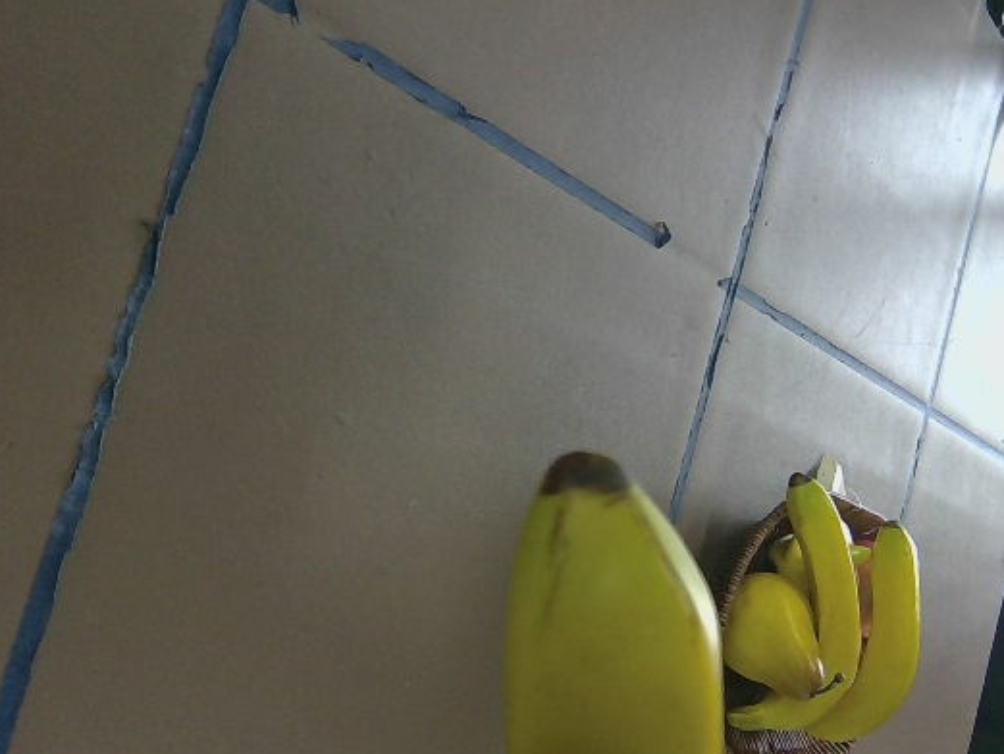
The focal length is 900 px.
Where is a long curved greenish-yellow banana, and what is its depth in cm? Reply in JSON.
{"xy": [615, 737], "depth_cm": 12.3}
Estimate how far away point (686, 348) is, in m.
0.618
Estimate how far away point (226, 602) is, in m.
0.398
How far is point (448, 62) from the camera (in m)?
0.445
